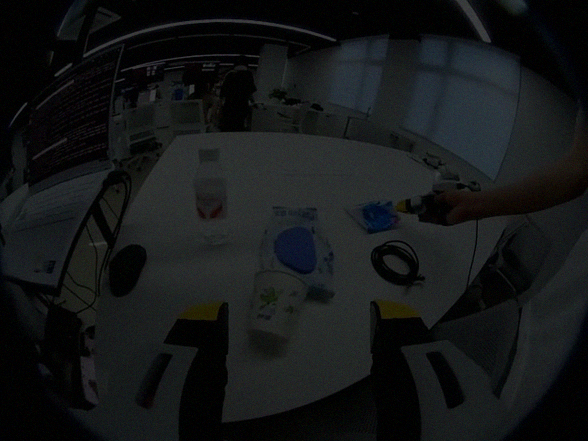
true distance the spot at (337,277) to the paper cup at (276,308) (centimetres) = 15.0
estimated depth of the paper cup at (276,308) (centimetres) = 19.9
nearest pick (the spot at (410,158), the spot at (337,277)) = spot at (337,277)
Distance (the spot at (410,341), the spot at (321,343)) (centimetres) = 19.1
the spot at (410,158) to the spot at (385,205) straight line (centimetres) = 121.2
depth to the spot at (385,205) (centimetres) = 48.4
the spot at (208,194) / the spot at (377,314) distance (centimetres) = 26.2
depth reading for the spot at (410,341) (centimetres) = 6.3
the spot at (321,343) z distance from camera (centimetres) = 21.8
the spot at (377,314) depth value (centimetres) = 8.9
